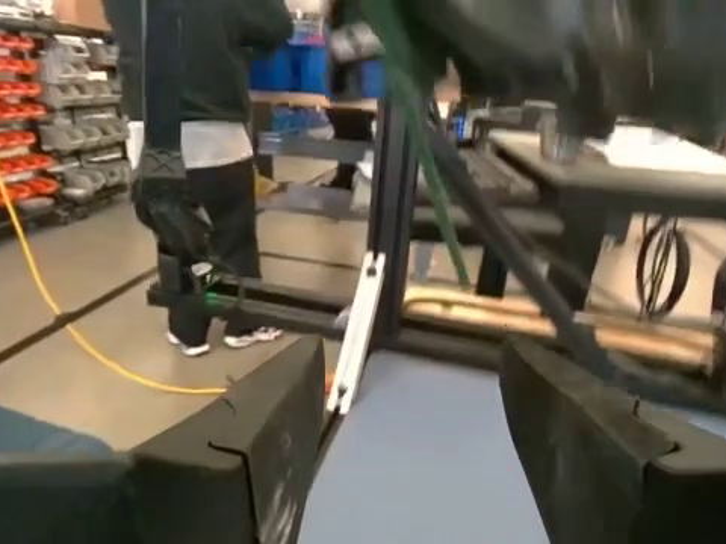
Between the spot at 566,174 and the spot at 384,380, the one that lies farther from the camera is the spot at 566,174.
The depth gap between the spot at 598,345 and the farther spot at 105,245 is 227.5 centimeters.
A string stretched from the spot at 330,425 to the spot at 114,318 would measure 192.4 centimeters.
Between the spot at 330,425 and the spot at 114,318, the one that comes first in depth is the spot at 330,425.
